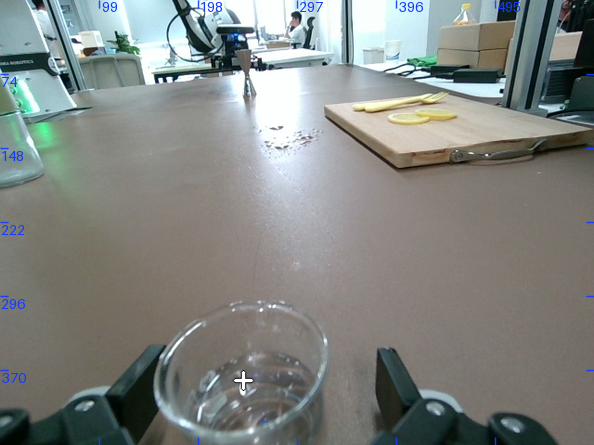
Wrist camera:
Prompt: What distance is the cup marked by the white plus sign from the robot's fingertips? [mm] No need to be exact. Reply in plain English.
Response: The straight-line distance between the gripper tips and the cup marked by the white plus sign is 18 mm.

